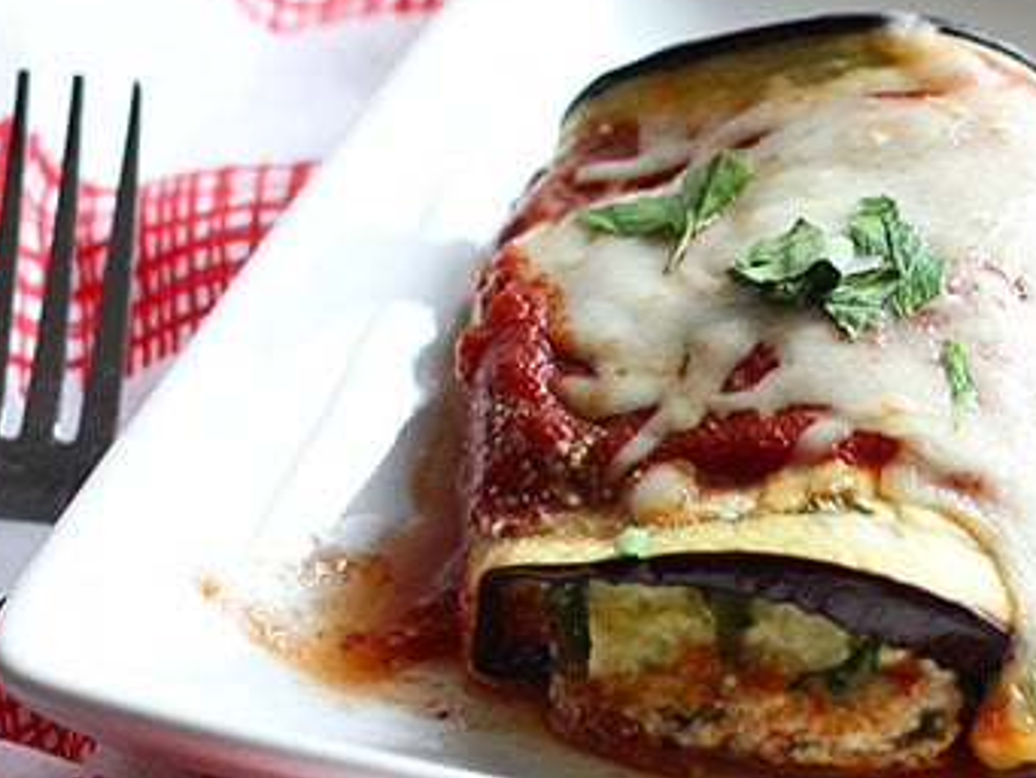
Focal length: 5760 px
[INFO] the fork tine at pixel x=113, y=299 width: 0.3 cm
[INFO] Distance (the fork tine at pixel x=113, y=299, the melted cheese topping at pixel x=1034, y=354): 12.5 cm
